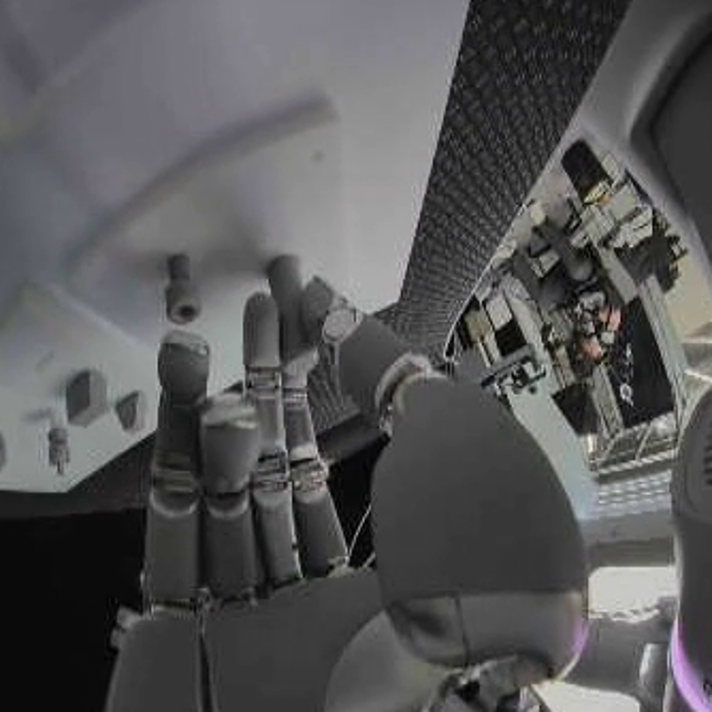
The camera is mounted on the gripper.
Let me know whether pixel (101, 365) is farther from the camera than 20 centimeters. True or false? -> false
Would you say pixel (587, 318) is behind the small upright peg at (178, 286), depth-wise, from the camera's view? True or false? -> true
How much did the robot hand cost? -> Can't tell the hand's price from a photo.
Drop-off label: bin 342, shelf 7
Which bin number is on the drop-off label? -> Bin 342
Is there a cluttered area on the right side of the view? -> Yes, there is.
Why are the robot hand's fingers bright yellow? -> They aren't yellow, the fingers are dark grey.
